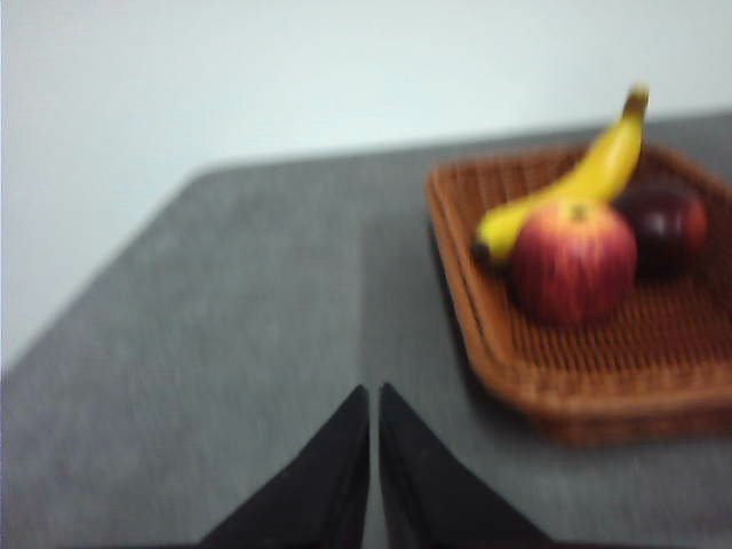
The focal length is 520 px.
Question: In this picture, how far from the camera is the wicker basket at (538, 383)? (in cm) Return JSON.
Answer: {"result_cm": 21.5}

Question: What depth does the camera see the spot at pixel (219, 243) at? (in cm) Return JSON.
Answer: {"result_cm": 52.1}

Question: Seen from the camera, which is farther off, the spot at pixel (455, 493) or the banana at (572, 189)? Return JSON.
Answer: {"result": "banana at (572, 189)"}

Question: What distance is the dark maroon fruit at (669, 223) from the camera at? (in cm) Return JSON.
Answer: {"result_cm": 32.1}

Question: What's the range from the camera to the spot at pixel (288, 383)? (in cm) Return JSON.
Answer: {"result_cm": 32.3}

